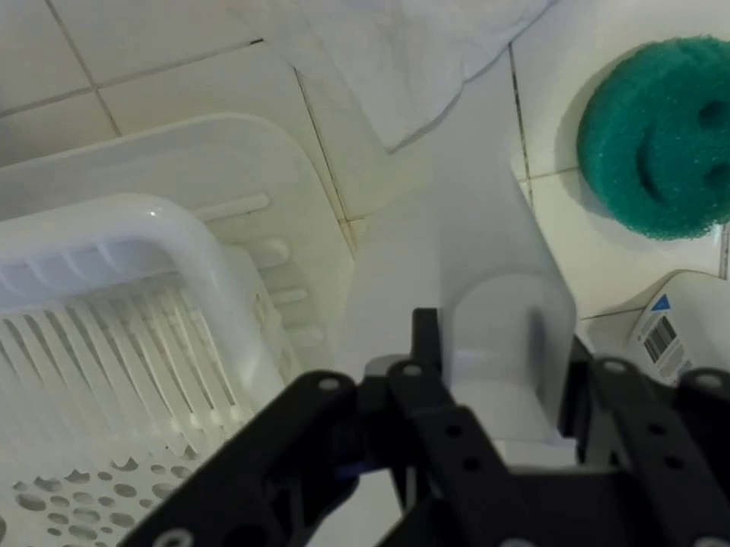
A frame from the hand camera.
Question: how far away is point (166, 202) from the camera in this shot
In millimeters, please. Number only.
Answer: 204

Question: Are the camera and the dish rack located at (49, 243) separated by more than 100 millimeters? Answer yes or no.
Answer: yes

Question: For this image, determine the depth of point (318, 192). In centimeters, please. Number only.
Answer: 32.0

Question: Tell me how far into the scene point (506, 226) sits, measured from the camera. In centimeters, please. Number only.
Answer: 18.1

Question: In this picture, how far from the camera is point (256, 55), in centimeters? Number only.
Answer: 29.0

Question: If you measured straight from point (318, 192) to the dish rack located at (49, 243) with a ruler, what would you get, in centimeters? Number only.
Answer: 14.7

